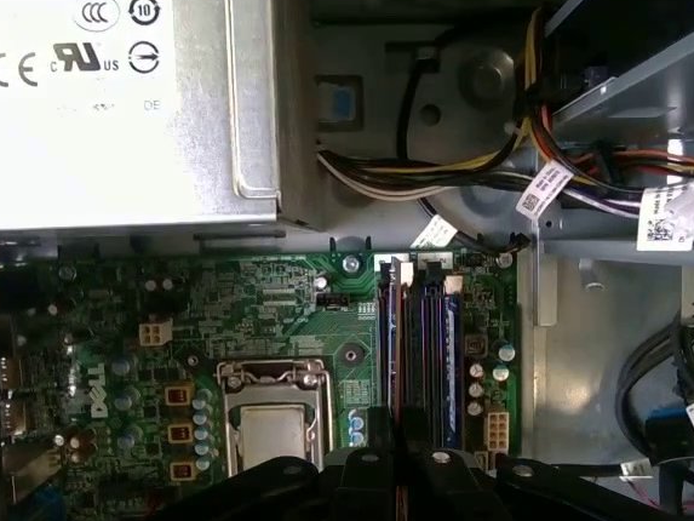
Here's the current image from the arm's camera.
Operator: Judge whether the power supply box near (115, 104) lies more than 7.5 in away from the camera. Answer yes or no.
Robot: No
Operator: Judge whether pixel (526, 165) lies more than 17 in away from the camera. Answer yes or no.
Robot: No
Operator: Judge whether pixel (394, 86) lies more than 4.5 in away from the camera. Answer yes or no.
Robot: Yes
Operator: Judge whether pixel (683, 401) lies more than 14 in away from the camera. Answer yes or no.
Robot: No
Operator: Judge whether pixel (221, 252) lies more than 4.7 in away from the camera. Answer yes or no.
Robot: Yes
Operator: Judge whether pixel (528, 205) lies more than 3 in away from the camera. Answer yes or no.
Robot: Yes
